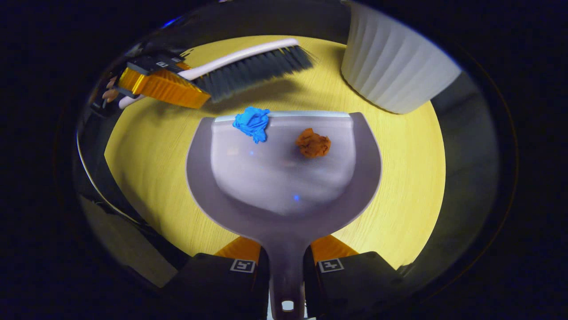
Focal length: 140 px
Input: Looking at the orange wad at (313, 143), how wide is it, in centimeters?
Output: 4.0 cm
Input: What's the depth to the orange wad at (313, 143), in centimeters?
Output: 16.3 cm
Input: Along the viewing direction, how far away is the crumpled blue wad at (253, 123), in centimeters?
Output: 16.3 cm
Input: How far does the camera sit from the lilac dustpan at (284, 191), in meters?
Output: 0.161 m
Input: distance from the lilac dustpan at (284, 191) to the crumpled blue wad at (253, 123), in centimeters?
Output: 9.8 cm
